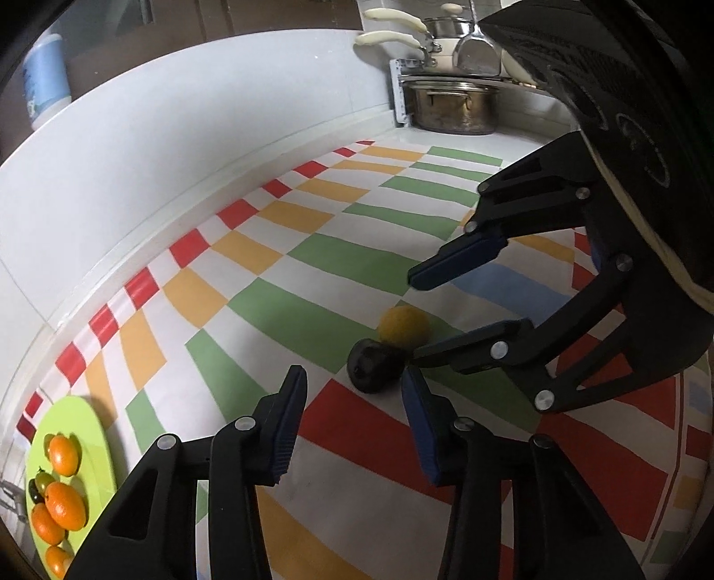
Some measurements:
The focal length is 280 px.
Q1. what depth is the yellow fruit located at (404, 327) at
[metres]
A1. 0.139

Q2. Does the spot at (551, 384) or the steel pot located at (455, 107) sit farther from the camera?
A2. steel pot located at (455, 107)

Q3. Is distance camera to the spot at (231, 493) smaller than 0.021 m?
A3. no

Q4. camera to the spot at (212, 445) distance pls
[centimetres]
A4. 6.2

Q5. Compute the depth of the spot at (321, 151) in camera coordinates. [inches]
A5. 15.5

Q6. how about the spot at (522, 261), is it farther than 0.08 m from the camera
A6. yes

